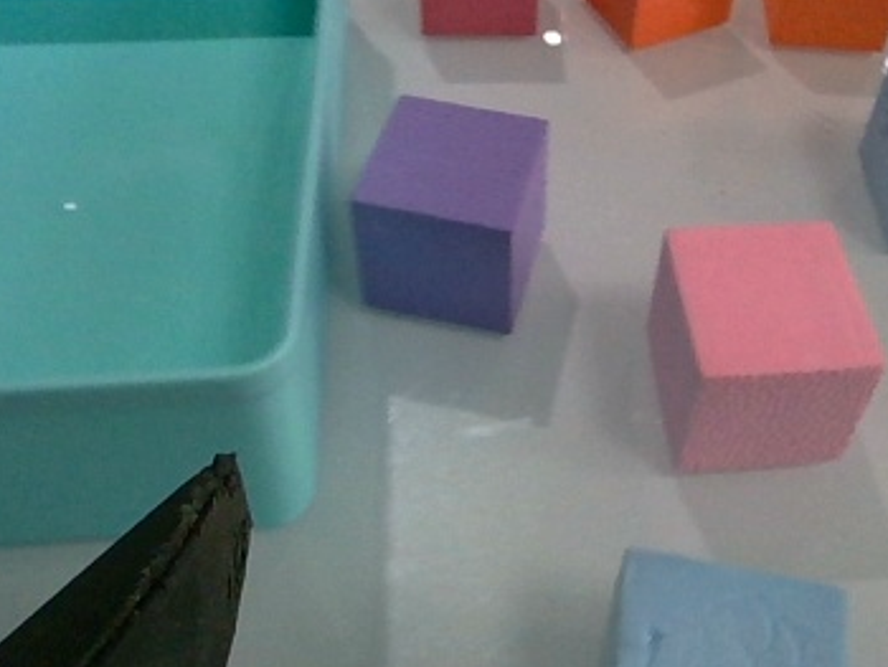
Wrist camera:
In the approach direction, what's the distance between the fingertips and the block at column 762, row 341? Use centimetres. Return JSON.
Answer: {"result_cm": 17.9}
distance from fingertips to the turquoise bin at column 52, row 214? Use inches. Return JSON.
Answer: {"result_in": 15.2}
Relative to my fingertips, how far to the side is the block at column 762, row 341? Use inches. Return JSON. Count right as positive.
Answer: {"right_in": 2.4}
